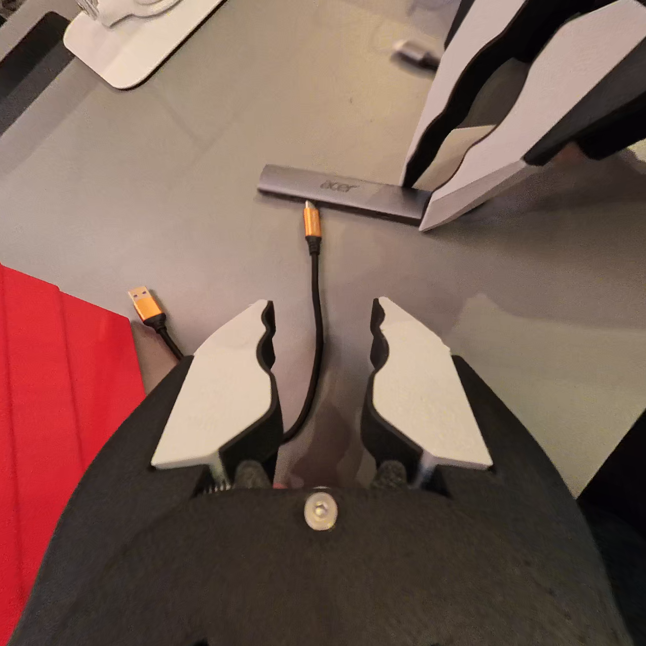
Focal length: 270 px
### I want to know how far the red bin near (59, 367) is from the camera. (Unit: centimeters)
13.5 cm

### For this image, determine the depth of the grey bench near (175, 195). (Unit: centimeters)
22.5 cm

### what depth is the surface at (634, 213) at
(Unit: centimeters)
14.9 cm

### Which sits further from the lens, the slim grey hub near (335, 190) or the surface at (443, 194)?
the slim grey hub near (335, 190)

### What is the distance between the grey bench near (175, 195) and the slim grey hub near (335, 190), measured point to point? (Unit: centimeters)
13.7 cm

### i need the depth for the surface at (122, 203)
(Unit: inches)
9.3 in

